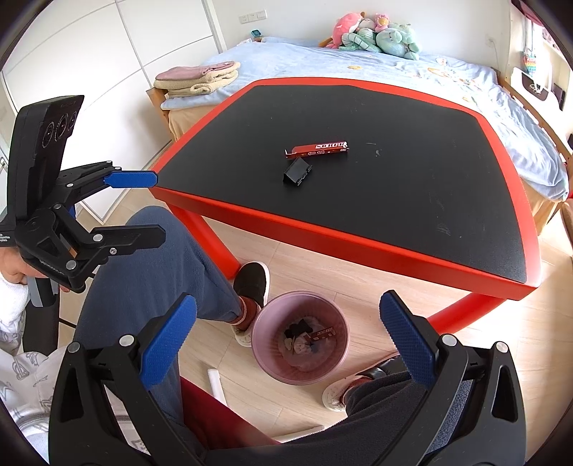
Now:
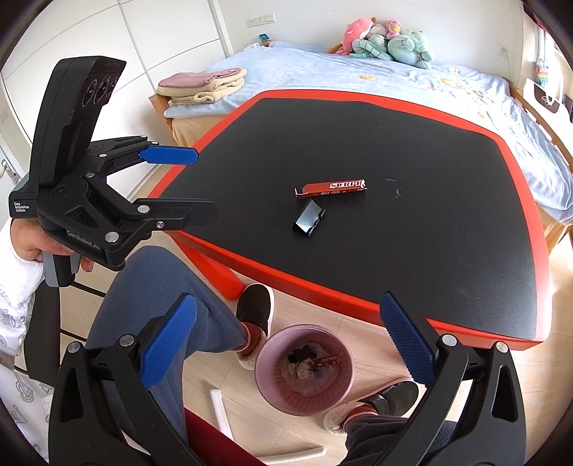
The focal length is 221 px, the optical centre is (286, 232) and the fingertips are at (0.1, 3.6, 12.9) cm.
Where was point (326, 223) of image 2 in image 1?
[313, 176]
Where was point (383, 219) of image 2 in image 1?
[364, 172]
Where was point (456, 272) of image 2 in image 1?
[435, 214]
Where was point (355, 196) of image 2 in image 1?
[339, 156]
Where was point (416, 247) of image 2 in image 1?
[396, 194]
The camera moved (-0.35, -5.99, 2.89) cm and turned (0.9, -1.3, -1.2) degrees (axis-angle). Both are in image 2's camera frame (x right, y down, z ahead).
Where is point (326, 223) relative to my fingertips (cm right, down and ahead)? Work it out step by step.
Same point in image 1: (313, 176)
Lens distortion: small
With the camera's turn undone = (313, 176) rotated by (-0.9, 1.3, 1.2) degrees = (319, 180)
Disparity in y = 180 - 223 = -43 px
Pixels from centre = 180 - 232 = -52 px
Depth = (focal length * move down - pixels from centre * move ahead) / disparity = (221 * (-5.99) - (-52) * 2.89) / (-43) = (-1323.79 - (-150.28)) / (-43) = -1173.51 / (-43) = 27.3 cm
Right of the camera = (x - centre x) * depth / focal length = (326 - 286) * 27.3 / 221 = 4.9 cm
Down from the camera = (y - centre y) * depth / focal length = (223 - 232) * 27.3 / 221 = -1.1 cm
From the fingertips = (right, down, depth) - fingertips = (4.9, -1.1, 27.3) - (0.1, 3.6, 12.9) = (4.8, -4.7, 14.4) cm
Between the fingers? no
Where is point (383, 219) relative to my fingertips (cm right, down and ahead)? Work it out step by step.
Same point in image 1: (364, 172)
Lens distortion: too large to triangulate
Depth by eye ≈ 25.1 cm
Right of the camera ≈ 11.8 cm
Down from the camera ≈ -1.6 cm
From the fingertips = (right, down, depth) - fingertips = (11.8, -1.6, 25.1) - (0.1, 3.6, 12.9) = (11.7, -5.2, 12.2) cm
Between the fingers? no
